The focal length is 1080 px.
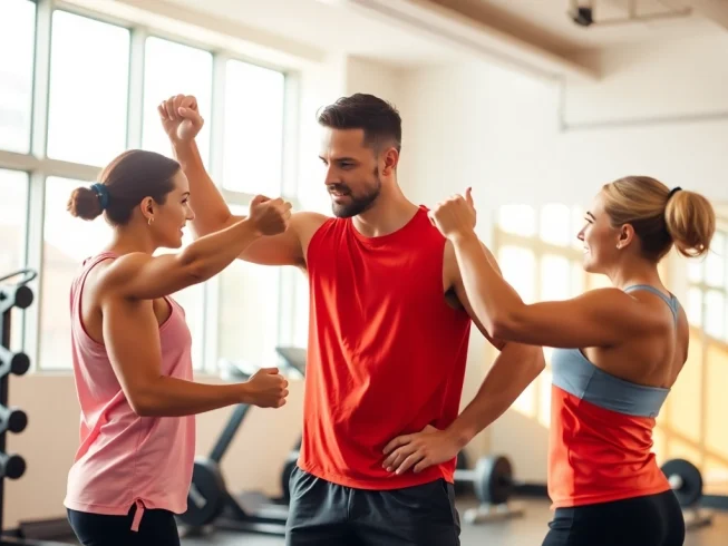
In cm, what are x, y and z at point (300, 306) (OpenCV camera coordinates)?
(-48, 26, 807)

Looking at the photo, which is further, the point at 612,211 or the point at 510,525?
the point at 510,525

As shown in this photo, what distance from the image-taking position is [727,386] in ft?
32.6

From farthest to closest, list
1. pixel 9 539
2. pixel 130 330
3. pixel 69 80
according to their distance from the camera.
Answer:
pixel 69 80, pixel 9 539, pixel 130 330

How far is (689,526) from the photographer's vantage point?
672 centimetres

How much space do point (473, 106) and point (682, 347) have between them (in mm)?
6252

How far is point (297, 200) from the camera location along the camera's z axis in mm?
8136

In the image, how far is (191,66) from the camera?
289 inches

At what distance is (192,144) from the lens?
239cm

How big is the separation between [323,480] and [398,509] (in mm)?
169

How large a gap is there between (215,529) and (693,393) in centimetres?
478

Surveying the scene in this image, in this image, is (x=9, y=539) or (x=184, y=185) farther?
(x=9, y=539)

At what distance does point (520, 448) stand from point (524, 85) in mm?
2778

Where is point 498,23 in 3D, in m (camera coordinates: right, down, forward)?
(0.88, -1.63, 7.04)

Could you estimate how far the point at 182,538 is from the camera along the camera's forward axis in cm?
595

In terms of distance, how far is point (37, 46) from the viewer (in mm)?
6236

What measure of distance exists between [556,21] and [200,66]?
2.43 m

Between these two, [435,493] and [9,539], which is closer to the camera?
[435,493]

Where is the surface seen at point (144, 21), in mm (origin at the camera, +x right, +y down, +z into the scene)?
(-1384, -1584, 6787)

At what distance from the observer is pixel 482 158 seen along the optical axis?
27.2ft

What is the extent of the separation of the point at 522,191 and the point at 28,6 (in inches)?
148

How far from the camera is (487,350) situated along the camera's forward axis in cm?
837

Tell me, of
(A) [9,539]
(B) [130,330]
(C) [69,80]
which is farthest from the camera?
(C) [69,80]
